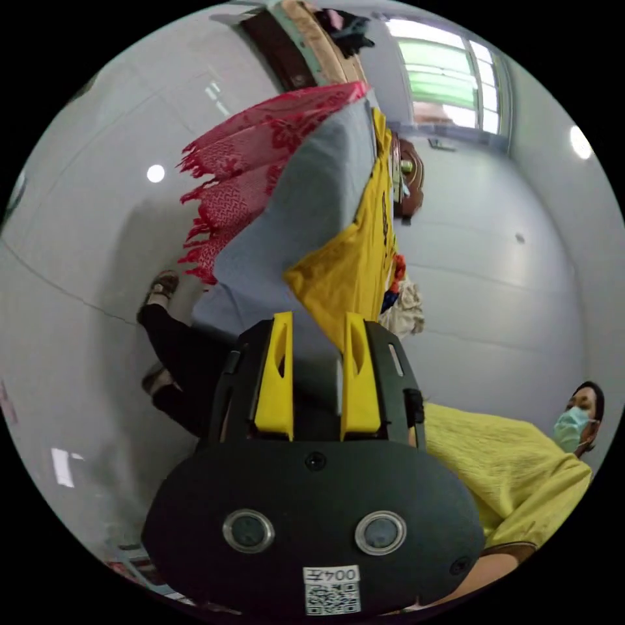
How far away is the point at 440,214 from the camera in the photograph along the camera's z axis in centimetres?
139.5

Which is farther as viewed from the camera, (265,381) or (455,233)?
(455,233)

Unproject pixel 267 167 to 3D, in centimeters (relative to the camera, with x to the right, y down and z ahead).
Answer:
(-7.8, -24.9, 23.7)

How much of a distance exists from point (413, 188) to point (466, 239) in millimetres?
911

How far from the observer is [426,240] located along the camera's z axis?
1.42 meters

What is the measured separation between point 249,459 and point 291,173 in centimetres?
28.5

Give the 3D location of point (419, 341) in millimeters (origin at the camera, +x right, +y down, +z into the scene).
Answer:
(781, 166, 1241)

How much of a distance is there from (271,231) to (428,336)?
1.36 m

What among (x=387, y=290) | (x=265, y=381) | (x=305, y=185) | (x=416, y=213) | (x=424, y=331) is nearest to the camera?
(x=265, y=381)

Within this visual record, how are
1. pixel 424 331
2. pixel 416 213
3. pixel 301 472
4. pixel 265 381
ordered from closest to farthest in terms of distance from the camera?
pixel 301 472 < pixel 265 381 < pixel 424 331 < pixel 416 213

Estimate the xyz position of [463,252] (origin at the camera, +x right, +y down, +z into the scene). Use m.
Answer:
(1.275, -0.573, 1.204)

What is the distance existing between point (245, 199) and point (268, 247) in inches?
4.43

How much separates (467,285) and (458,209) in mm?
862

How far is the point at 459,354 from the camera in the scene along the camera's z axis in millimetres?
1064

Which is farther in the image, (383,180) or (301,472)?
(383,180)

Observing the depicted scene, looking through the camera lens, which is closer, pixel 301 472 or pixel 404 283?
pixel 301 472

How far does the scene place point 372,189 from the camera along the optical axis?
1.190 ft

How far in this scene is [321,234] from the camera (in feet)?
0.72

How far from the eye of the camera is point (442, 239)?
1338 millimetres

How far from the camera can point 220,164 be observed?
0.25m

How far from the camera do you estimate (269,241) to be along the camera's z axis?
0.812 feet

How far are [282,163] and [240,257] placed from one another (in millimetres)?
165

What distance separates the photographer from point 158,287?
0.59 meters
